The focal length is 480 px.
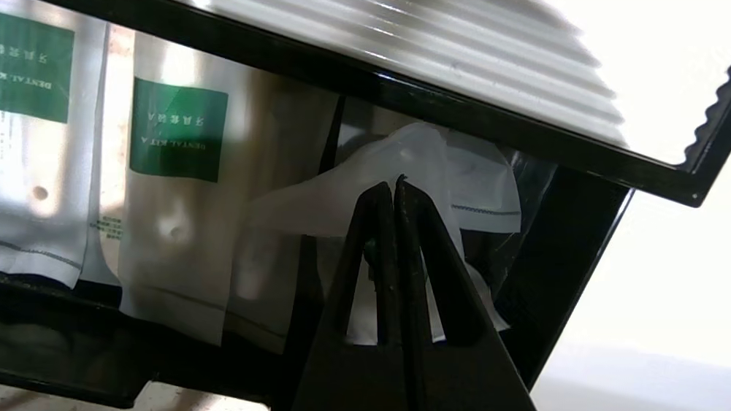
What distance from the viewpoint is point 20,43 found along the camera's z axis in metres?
0.13

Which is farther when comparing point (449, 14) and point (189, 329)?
point (189, 329)

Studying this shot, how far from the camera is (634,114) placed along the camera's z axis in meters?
0.12

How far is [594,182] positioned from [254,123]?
0.352ft

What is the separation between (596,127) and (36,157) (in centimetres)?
16.2

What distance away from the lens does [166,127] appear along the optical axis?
0.456ft

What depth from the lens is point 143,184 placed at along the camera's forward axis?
144 millimetres

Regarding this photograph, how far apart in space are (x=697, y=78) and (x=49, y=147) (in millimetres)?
181

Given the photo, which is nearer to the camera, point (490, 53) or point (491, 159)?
point (490, 53)

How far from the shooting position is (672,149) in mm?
118

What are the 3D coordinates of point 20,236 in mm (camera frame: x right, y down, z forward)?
(-117, 10, 155)

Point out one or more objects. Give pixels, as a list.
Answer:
- crumpled clear sachet (398, 174)

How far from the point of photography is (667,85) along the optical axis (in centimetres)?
11.4

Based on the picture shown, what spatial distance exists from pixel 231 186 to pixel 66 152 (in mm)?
53

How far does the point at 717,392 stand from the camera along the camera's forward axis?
1.089 feet

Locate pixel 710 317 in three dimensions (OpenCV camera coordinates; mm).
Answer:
(268, 88, 367)

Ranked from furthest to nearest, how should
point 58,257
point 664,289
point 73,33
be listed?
point 664,289, point 58,257, point 73,33

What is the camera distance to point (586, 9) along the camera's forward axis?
10.6cm
